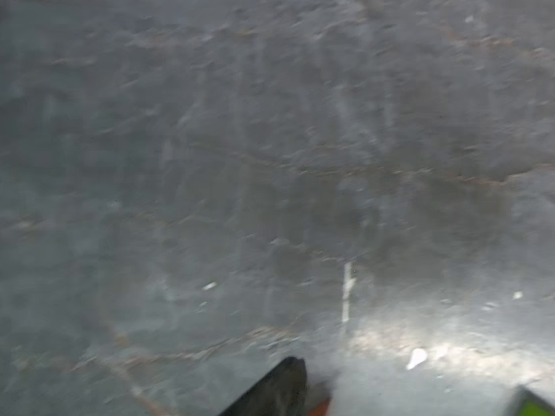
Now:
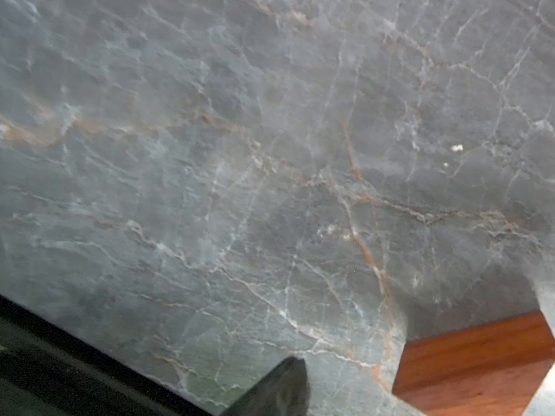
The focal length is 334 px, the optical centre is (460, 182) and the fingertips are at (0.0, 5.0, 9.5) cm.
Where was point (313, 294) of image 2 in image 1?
out of view
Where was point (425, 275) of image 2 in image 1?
[216, 406]
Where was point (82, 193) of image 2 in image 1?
out of view
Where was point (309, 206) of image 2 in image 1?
[85, 385]
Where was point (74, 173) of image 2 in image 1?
out of view
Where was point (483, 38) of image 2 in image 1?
[202, 190]
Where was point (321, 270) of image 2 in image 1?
out of view
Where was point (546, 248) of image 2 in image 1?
[318, 342]
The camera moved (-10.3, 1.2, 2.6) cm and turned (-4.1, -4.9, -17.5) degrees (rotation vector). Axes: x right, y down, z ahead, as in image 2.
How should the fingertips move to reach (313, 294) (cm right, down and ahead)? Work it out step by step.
Match in image 1: out of view, so can't triangulate
Depth ≈ 13.9 cm
Right of the camera ≈ -6.1 cm
Down from the camera ≈ 4.4 cm
Offset = (right, down, depth) − fingertips = (-6.1, 4.4, 13.9) − (0.0, 5.0, 9.5) = (-6.1, -0.6, 4.4) cm
Would the fingertips close on that exact spot? no
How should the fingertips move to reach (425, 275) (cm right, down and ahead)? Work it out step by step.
Match in image 1: (216, 406)
Lens distortion: small
Without the rotation = (216, 406) rotated by (4.1, 4.9, 17.5) degrees = (218, 291)
Shift in x = 218 − 425 = -207 px
Pixels from centre = 218 − 460 = -242 px
Depth = (focal length × move right − pixels from centre × move ahead) ÷ shift = (334 × (-10.3) − (-242) × 2.6) ÷ (-207) = (-3440.2 − (-629.2)) ÷ (-207) = -2811 ÷ (-207) = 13.6 cm
Right of the camera ≈ -1.4 cm
Down from the camera ≈ 3.6 cm
Offset = (right, down, depth) − fingertips = (-1.4, 3.6, 13.6) − (0.0, 5.0, 9.5) = (-1.4, -1.4, 4.1) cm
Would the fingertips close on that exact spot? no
